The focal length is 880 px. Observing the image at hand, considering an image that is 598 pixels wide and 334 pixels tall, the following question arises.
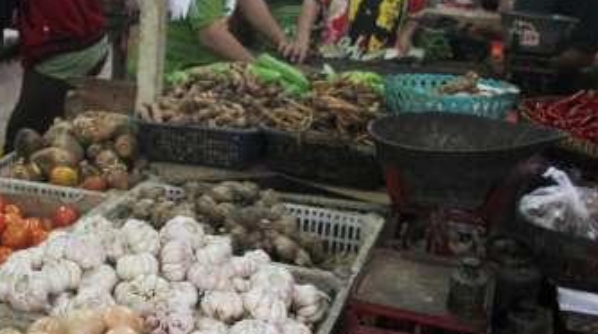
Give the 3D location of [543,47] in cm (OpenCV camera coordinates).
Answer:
(139, -68, 523)

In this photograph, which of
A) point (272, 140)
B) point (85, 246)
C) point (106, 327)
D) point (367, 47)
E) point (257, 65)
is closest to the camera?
point (106, 327)

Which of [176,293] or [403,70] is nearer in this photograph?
[176,293]

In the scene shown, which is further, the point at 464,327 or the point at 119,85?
the point at 119,85

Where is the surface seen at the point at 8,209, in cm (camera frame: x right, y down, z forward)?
(-120, 17, 357)

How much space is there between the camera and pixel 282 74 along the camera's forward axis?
4487 mm

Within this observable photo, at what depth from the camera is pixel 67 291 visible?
2.68m

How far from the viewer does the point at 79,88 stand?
504 centimetres

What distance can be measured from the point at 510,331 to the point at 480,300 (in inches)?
6.9

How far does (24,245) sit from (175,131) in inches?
34.2

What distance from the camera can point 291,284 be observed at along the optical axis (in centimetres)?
280

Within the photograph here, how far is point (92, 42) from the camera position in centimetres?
550

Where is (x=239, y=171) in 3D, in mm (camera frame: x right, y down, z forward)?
(-261, 20, 3879)

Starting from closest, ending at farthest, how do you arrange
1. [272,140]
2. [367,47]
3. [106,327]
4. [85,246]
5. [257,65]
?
1. [106,327]
2. [85,246]
3. [272,140]
4. [257,65]
5. [367,47]

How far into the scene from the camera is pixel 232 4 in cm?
517

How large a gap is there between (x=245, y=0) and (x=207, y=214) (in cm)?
265

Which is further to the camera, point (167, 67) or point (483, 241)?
point (167, 67)

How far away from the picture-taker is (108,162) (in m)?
4.00

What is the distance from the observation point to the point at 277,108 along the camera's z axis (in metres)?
4.06

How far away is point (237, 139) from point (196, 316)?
1.30 m

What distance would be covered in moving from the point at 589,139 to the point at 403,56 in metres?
2.60

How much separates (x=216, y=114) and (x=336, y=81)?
2.26 feet

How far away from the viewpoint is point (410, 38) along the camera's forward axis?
6197 millimetres
